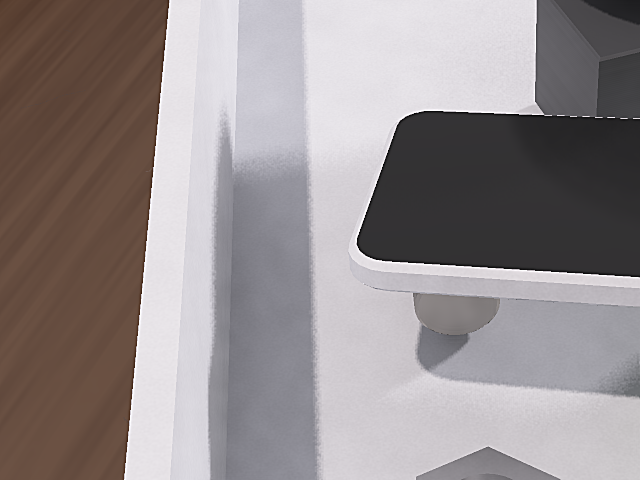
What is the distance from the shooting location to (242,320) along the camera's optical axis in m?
0.402

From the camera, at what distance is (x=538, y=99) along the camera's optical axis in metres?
0.463

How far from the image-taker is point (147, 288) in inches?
12.09

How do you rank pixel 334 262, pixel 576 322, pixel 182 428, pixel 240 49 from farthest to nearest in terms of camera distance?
pixel 240 49
pixel 334 262
pixel 576 322
pixel 182 428

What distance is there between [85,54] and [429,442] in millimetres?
217

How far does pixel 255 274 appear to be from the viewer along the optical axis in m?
0.416

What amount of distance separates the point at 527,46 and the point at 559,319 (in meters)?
0.130

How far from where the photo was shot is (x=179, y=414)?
0.287 metres

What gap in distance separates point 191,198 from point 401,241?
1.95 inches

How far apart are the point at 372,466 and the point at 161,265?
0.083 metres

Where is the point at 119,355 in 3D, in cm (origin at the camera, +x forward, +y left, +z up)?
(40.0, 5.4, -3.1)

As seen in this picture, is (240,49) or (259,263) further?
(240,49)

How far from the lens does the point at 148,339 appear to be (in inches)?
11.64

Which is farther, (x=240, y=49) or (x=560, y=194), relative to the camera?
(x=240, y=49)

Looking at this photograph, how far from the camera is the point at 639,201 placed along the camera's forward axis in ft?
1.149

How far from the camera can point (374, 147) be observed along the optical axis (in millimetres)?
456

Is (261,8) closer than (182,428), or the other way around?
(182,428)

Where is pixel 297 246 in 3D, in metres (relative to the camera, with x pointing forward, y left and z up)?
(0.424, 0.006, -0.002)

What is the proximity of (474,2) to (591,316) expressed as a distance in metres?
0.159

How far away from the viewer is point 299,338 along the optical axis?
1.297 ft

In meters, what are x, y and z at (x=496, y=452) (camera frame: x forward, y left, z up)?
(0.338, -0.040, -0.048)

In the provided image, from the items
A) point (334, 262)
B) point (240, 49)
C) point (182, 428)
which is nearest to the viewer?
point (182, 428)

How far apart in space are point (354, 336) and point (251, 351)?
0.090 ft
